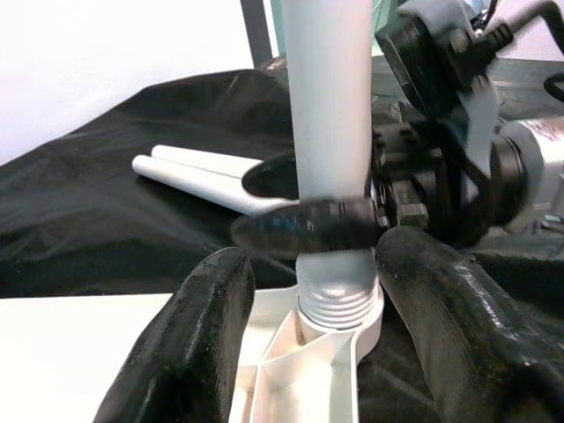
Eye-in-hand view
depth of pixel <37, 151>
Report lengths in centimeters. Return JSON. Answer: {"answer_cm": 45.7}
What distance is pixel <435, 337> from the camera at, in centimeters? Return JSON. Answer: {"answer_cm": 7.1}
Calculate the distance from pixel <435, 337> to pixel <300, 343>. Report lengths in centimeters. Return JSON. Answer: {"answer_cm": 15.1}
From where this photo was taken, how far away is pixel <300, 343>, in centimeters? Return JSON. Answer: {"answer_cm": 21.1}
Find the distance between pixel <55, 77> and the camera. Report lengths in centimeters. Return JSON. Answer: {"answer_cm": 48.8}
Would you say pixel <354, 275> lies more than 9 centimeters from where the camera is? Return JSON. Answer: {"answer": true}
